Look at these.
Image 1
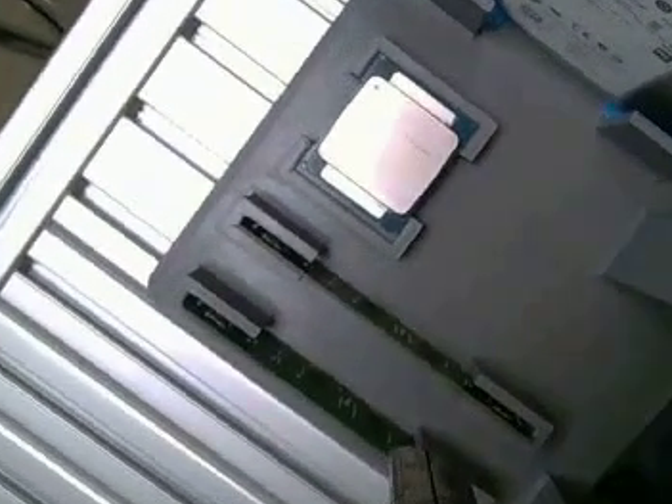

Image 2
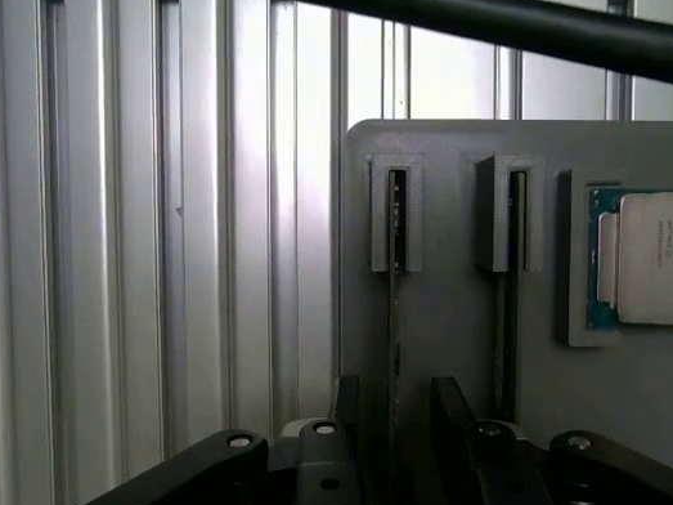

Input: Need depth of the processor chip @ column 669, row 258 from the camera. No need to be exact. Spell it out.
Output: Fifteen centimetres.
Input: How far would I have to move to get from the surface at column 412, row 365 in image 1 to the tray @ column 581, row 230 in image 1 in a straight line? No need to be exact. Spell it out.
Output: Nine centimetres.
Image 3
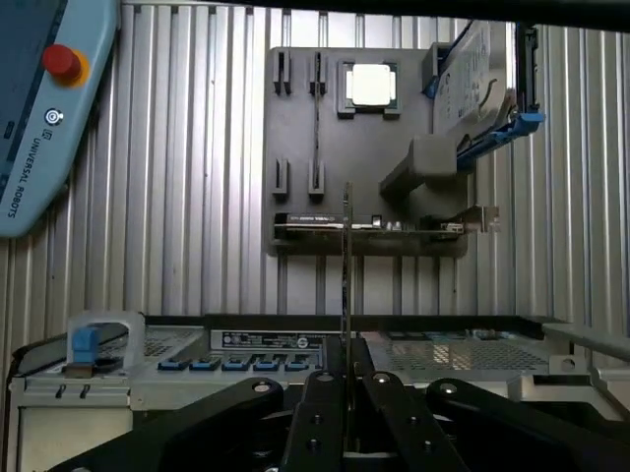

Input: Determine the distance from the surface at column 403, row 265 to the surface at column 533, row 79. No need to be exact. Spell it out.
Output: Twenty-one centimetres.
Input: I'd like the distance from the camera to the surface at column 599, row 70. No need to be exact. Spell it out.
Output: Forty-two centimetres.
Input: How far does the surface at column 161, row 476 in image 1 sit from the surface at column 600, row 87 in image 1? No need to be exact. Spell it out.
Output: Twenty-four centimetres.
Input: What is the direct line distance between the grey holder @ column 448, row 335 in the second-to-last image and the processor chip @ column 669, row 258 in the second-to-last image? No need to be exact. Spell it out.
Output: Seven centimetres.
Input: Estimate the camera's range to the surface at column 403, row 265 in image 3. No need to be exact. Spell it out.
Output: Forty centimetres.
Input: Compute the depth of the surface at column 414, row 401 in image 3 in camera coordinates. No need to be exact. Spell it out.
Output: Ten centimetres.
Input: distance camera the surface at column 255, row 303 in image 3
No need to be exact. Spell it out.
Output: Forty centimetres.
